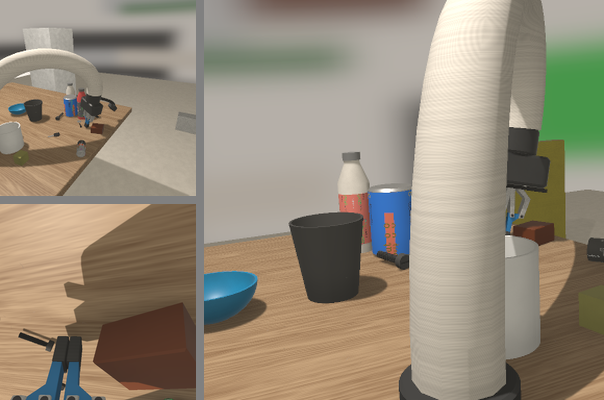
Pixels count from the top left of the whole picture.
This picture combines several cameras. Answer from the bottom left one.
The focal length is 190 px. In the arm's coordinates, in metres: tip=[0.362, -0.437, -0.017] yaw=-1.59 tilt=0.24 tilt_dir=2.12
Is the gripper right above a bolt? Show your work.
Bolt: pixel (37, 341)
Going straight down, the gripper lands at: (73, 335)
Offset right in the picture: about -0.031 m
Offset up in the picture: about -0.013 m
Picture right, in the arm's axes = (cos(yaw), sin(yaw)) = (cos(-1.59), sin(-1.59)) = (-0.019, -1.000)
Picture up, in the arm's axes = (-sin(yaw), cos(yaw)) = (1.000, -0.019)
Move = offset right * picture right + offset up * picture up = -0.031 * (-0.019, -1.000) + (-0.013) * (1.000, -0.019) = (-0.012, 0.031) m
Goal = tip + move = (0.362, -0.437) + (-0.012, 0.031) = (0.350, -0.406) m
Distance to move = sqrt((-0.012)^2 + 0.031^2) = 0.033 m
Lined up (within 0.02 m)? 0.033 >= 0.02, so no
